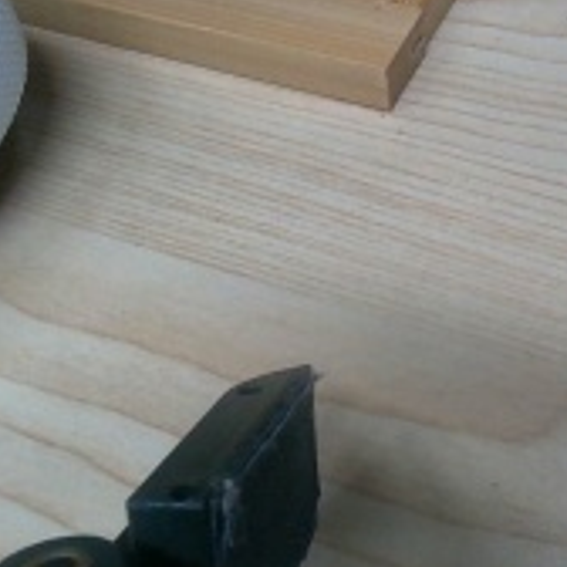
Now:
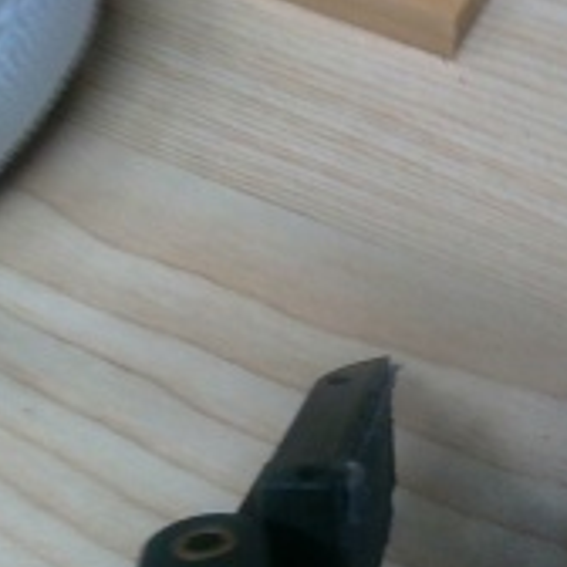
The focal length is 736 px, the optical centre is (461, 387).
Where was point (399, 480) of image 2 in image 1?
[335, 542]
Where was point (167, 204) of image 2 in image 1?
[98, 274]
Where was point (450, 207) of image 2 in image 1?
[388, 254]
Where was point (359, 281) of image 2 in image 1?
[293, 336]
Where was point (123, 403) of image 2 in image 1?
[42, 479]
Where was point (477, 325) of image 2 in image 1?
[418, 371]
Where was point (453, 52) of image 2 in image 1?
[390, 105]
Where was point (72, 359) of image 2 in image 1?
out of view
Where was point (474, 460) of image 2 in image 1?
[416, 515]
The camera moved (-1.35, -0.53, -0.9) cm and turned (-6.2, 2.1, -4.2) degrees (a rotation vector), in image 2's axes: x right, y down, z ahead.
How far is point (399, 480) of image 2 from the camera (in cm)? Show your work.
Same point in image 1: (335, 542)
Lens distortion: small
Corrected for the turn = (335, 542) rotated by (6.2, -2.1, 4.2) degrees = (301, 451)
Shift in x = 301 - 399 = -98 px
Pixels from centre = 301 - 461 = -160 px
Depth = (focal length * move right - pixels from centre * move ahead) / shift = (736 * (-1.35) - (-160) * (-0.9)) / (-98) = (-993.6 - 144) / (-98) = -1137.6 / (-98) = 11.6 cm
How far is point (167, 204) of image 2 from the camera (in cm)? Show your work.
Same point in image 1: (98, 274)
Lens distortion: small
Corrected for the turn = (98, 274) rotated by (6.2, -2.1, 4.2) degrees = (67, 159)
Shift in x = 67 - 167 = -100 px
Pixels from centre = 67 - 461 = -394 px
Depth = (focal length * move right - pixels from centre * move ahead) / shift = (736 * (-1.35) - (-394) * (-0.9)) / (-100) = (-993.6 - 354.6) / (-100) = -1348.2 / (-100) = 13.5 cm
